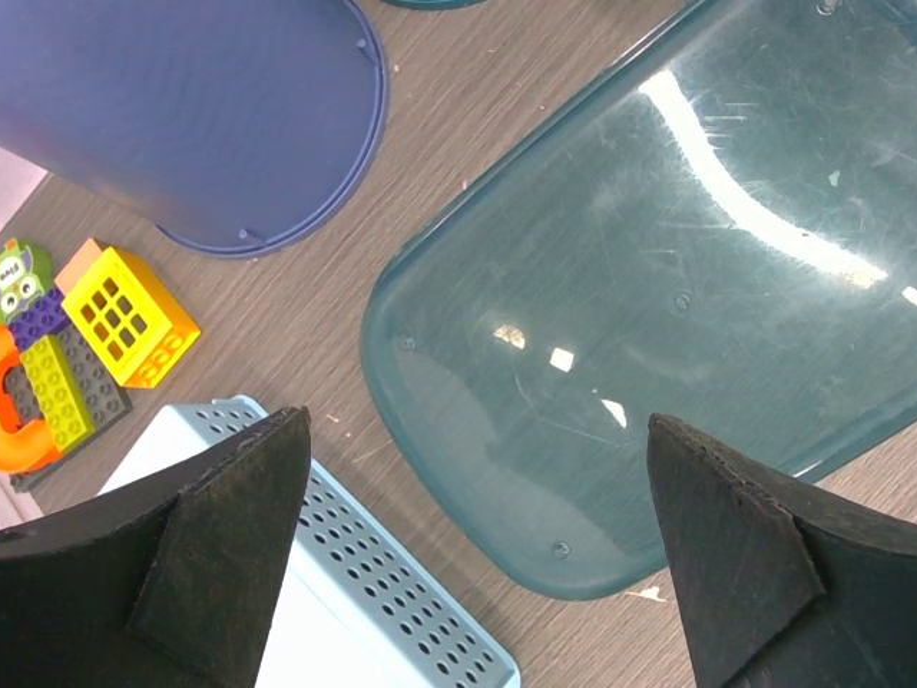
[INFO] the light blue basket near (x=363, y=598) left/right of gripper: Left.
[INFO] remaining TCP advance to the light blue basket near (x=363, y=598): 0.03 metres.
